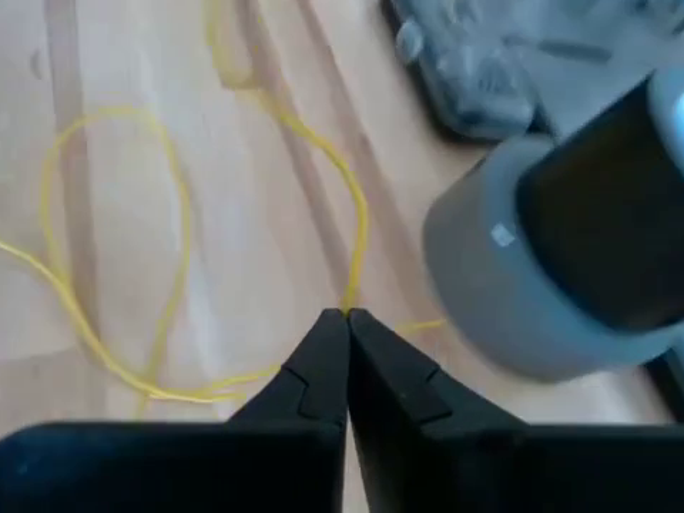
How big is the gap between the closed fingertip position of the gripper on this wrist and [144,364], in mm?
103

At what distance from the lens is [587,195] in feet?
0.682

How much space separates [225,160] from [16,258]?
105 mm

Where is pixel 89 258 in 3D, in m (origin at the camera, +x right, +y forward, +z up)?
(-0.104, 0.181, -0.001)

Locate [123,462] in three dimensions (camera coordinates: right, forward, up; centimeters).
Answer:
(-1.6, 3.3, -1.5)

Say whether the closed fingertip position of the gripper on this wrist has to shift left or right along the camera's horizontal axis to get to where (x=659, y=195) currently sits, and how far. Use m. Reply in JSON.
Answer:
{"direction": "right", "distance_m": 0.119}

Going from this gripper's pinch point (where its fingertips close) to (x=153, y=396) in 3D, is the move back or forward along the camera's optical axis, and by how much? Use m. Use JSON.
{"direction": "forward", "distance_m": 0.060}

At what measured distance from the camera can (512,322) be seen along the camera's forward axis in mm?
227

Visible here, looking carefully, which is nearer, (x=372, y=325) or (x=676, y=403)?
(x=372, y=325)

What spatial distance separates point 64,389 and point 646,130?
239 mm

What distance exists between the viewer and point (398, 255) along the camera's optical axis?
256 millimetres

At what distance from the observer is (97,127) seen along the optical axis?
20.8 cm

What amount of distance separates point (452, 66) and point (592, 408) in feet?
0.733

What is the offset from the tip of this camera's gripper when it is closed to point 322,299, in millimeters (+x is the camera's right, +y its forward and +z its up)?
(-11, 112, -3)

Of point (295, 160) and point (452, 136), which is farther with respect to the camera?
point (452, 136)

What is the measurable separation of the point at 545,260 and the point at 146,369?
0.592ft

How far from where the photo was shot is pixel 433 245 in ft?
0.845

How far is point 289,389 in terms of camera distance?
6.6cm

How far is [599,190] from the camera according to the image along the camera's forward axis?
0.668ft

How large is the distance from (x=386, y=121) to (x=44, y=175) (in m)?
0.200

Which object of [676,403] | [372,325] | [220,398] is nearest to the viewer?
[372,325]

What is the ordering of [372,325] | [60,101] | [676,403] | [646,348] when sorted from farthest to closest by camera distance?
[676,403]
[646,348]
[60,101]
[372,325]

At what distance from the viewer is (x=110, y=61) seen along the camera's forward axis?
22.7 centimetres

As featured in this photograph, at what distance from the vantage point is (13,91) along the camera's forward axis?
0.643 ft

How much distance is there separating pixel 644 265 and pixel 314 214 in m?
0.146

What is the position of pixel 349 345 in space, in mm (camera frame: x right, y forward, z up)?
(1, 85, -16)

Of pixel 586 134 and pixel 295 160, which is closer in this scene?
pixel 586 134
